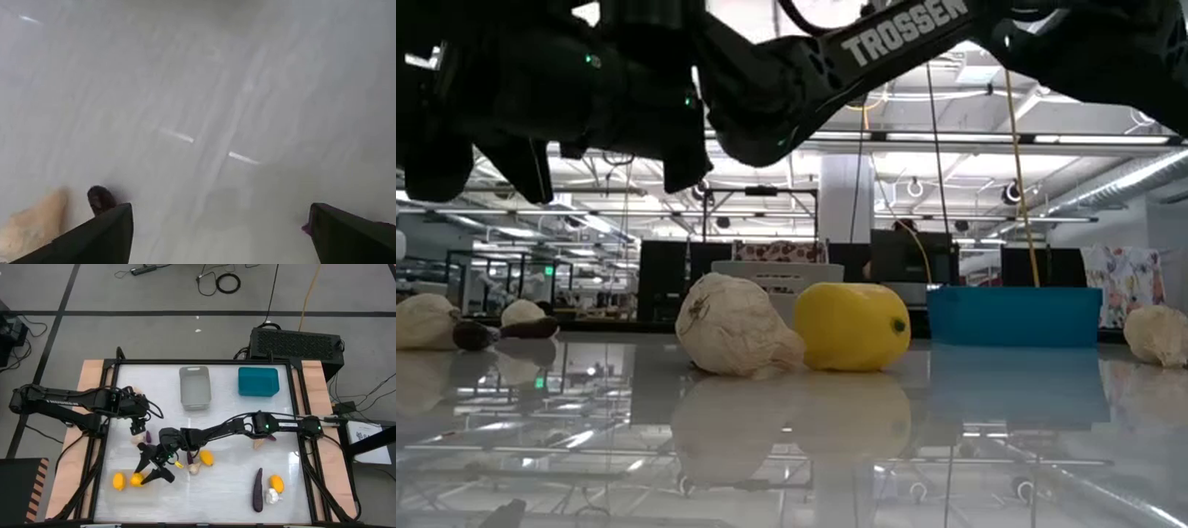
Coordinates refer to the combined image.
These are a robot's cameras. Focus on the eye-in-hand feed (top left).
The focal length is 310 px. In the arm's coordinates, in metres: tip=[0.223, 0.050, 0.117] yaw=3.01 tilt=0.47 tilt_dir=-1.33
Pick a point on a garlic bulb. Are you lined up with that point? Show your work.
Garlic bulb: at (29, 223)
Spot straight below the gripper: (238, 208)
Error right in the image ≈ -0.158 m
Error up in the image ≈ -0.011 m
Image right, in the arm's axes = (cos(yaw), sin(yaw)) = (cos(3.01), sin(3.01)) = (-0.991, 0.131)
Image up, in the arm's axes = (-sin(yaw), cos(yaw)) = (-0.131, -0.991)
Move = error right × image right + error up × image up = -0.158 × (-0.991, 0.131) + (-0.011) × (-0.131, -0.991) = (0.158, -0.010) m
Target = tip + move = (0.223, 0.050) + (0.158, -0.010) = (0.381, 0.040) m
Length of the move = √(0.158² + (-0.010)²) = 0.158 m
Lined up (within 0.02 m)? 0.158 ≥ 0.02, so no
